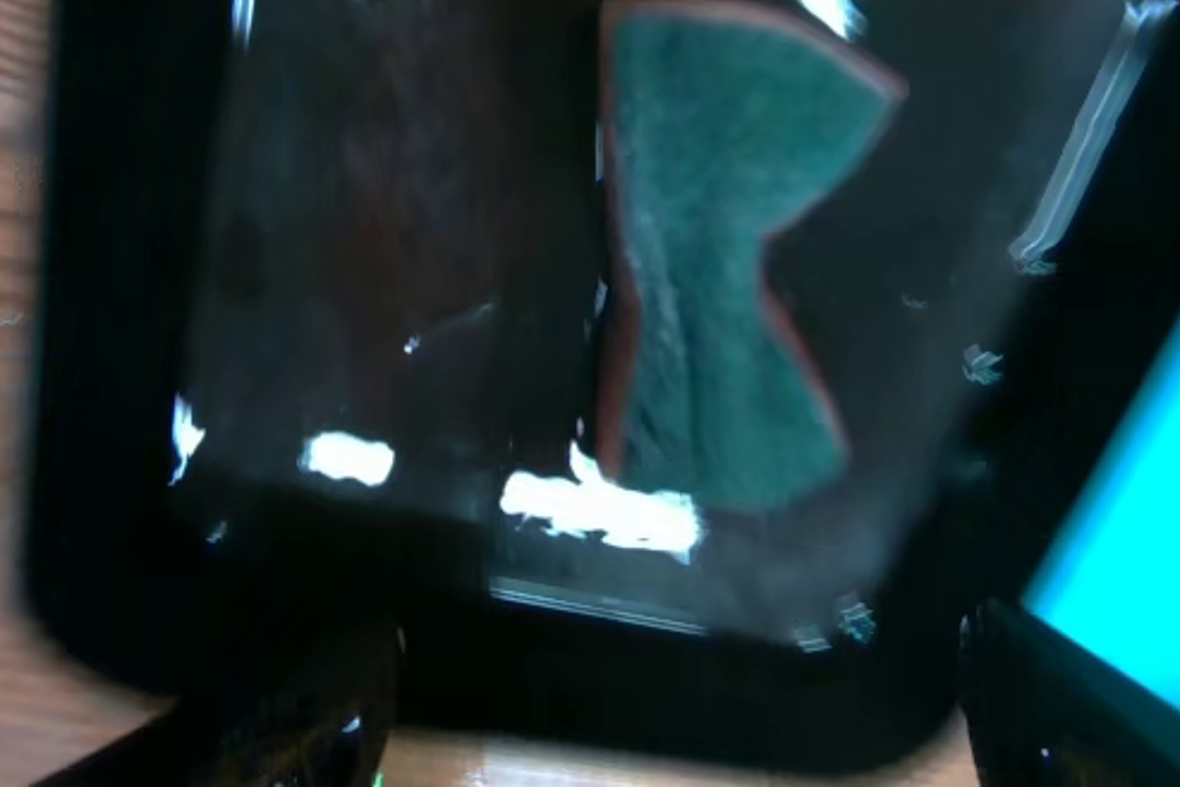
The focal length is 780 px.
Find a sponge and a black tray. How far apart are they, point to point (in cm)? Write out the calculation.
Sponge: pixel (745, 106), depth ≈ 15.1 cm
Black tray: pixel (144, 594), depth ≈ 16.5 cm
Gap in the image plane ≈ 16.2 cm
Depth gap = 16.5 - 15.1 = 1.4 cm
Straight-line distance = sqrt(gap in the image plane^2 + depth gap^2) = sqrt(16.2^2 + 1.4^2) = 16.3 cm
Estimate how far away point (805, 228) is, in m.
0.162
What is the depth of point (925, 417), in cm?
18.3
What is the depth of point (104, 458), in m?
0.156
